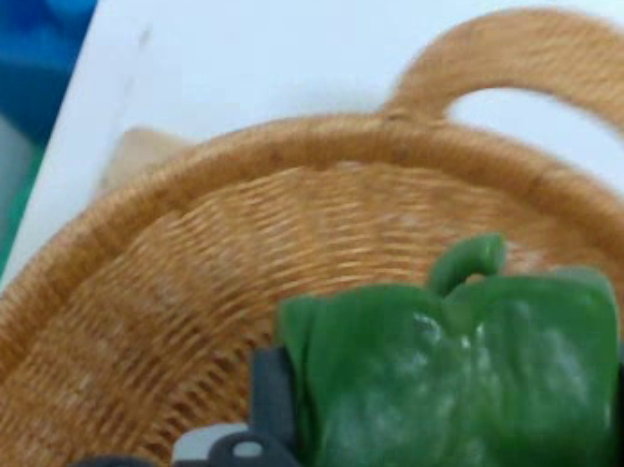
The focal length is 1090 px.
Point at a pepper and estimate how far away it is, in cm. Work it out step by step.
Position in the image: (458, 410)
Edges: (298, 405), (617, 397)
Size in pixels = √((617 − 298)² + (405 − 397)²) = 319 px
Physical size ≈ 5.0 cm
Distance = focal length × physical size / size in pixels = 1090 × 5.0 / 319 = 17.1 cm
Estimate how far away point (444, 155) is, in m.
0.347
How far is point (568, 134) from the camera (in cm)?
43.0
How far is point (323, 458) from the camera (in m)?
0.169
